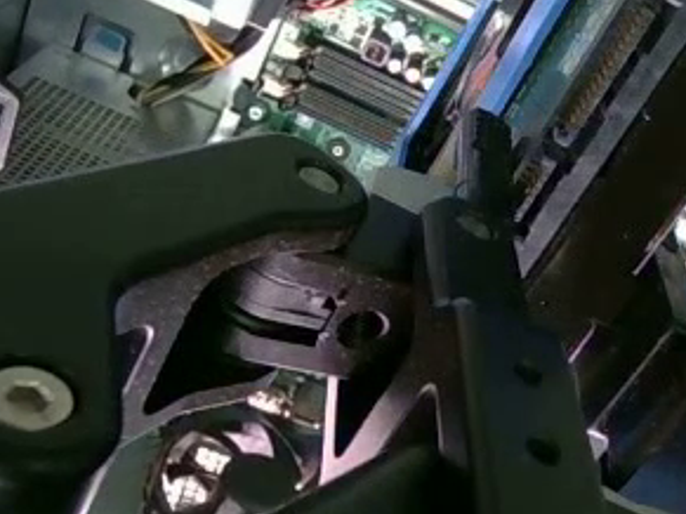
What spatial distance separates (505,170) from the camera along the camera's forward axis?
5.22 inches

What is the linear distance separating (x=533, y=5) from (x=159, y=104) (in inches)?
12.94

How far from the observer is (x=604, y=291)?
0.131m

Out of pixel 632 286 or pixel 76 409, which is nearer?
pixel 76 409

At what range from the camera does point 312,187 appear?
110 millimetres

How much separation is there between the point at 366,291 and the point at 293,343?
0.011m

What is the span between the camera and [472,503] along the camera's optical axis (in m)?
0.075

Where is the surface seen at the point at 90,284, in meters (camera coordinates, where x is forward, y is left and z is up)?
(0.085, 0.021, -0.002)

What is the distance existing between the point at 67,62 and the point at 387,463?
417mm

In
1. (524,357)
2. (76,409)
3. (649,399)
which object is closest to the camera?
(76,409)

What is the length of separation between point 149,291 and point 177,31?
39.2cm

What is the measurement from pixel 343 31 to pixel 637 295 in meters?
0.331

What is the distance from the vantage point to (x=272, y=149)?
0.113m

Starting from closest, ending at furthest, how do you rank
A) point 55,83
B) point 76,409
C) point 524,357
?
point 76,409 < point 524,357 < point 55,83

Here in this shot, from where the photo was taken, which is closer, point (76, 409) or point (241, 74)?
point (76, 409)

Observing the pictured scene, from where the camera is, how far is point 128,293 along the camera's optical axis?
0.288 ft

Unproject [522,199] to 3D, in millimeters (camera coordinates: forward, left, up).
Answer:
(134, -26, 8)

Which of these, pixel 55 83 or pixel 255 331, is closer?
pixel 255 331

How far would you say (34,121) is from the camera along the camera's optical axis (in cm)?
41.0

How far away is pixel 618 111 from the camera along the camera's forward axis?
125mm

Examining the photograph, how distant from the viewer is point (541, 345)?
0.097 m

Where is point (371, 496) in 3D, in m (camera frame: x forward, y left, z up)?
(0.080, -0.003, -0.020)
